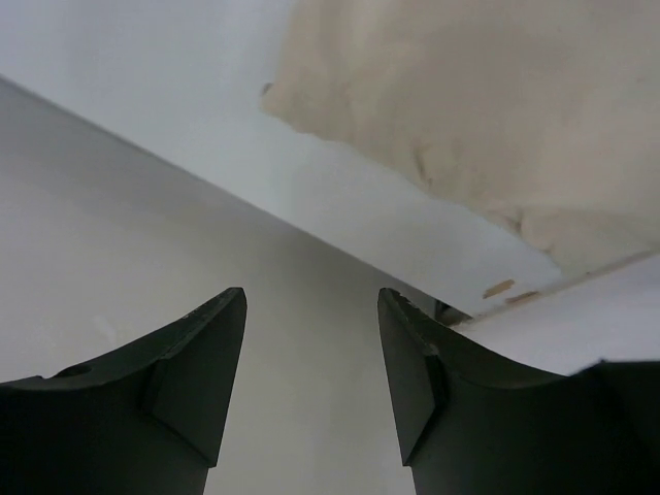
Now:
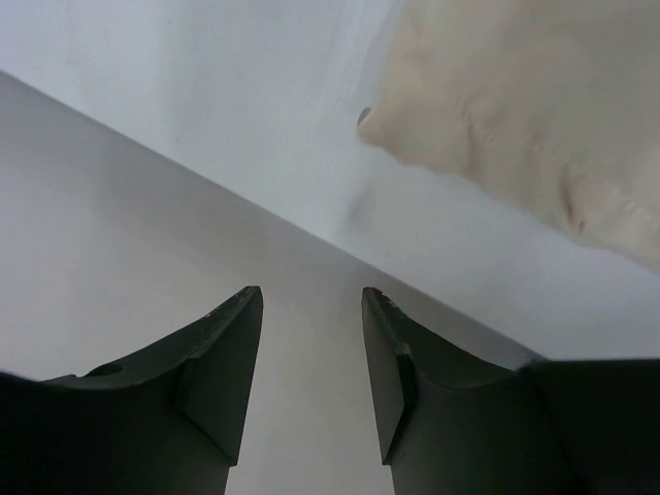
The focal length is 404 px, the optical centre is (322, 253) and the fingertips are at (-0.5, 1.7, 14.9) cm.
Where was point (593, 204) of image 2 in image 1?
[436, 166]
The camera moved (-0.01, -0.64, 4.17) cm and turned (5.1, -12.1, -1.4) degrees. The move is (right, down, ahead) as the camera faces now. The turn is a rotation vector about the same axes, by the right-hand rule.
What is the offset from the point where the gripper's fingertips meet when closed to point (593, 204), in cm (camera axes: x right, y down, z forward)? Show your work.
In image 1: (436, 166)
Lens distortion: small
With the camera's turn undone = (436, 166) rotated by (-5.1, 12.1, 1.4) degrees = (535, 201)
Disparity in x = 535 - 593 = -58 px
Pixels from centre = 535 - 322 = 213 px
Depth = (focal length * move right - pixels from centre * move ahead) / disparity = (404 * (-0.01) - 213 * 4.17) / (-58) = (-4.04 - 888.21) / (-58) = -892.25 / (-58) = 15.4 cm
Right of the camera ~ 10.5 cm
Down from the camera ~ -1.9 cm
From the fingertips = (right, down, depth) - fingertips = (10.5, -1.9, 15.4) - (-0.5, 1.7, 14.9) = (11.0, -3.6, 0.5) cm
Would closing now pinch that exact spot? no
